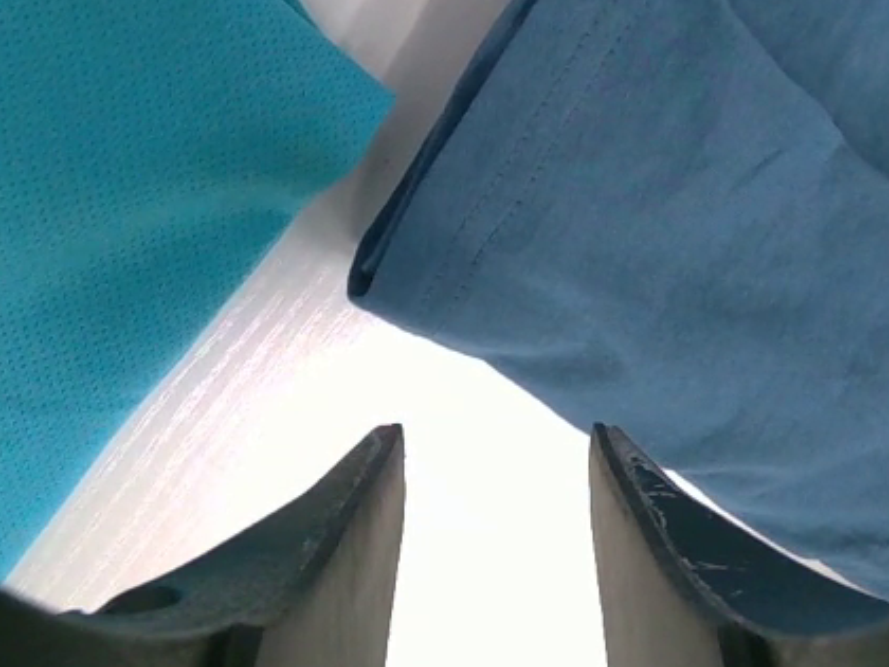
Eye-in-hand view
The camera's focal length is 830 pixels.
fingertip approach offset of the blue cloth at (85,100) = 4 cm
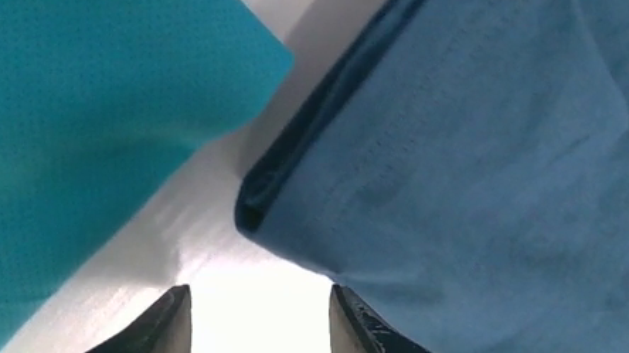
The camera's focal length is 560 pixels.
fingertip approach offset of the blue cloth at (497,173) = 2 cm
